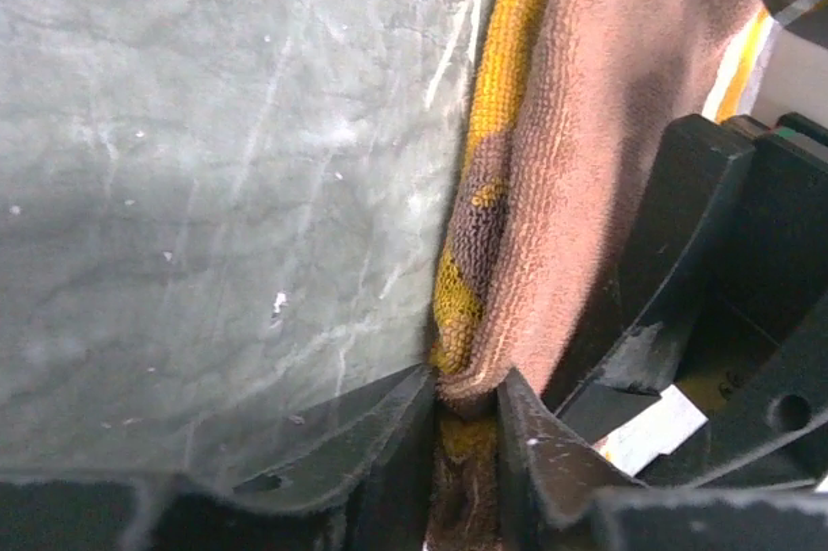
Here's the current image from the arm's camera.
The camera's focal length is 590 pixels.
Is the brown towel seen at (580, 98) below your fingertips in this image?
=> No.
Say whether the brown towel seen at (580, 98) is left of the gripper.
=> No
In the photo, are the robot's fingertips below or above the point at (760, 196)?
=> The robot's fingertips appear below the point at (760, 196) in the photo.
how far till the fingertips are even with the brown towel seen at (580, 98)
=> Looking down the gripper's axis, the fingertips are behind the brown towel seen at (580, 98) by 4.7 centimeters.
